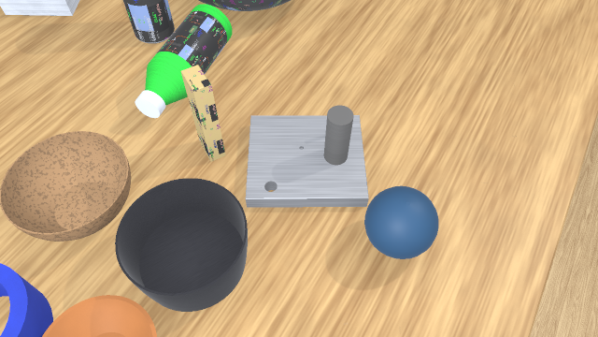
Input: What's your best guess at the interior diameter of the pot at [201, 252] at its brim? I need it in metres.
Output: Approximately 0.11 m.
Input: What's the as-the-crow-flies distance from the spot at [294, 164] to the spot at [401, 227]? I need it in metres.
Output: Approximately 0.14 m.
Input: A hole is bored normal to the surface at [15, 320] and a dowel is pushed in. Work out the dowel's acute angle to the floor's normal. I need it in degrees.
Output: Approximately 0°.
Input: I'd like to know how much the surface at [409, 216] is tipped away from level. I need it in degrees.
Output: Approximately 21°.
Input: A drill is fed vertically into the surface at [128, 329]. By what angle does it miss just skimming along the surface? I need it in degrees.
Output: Approximately 45°.
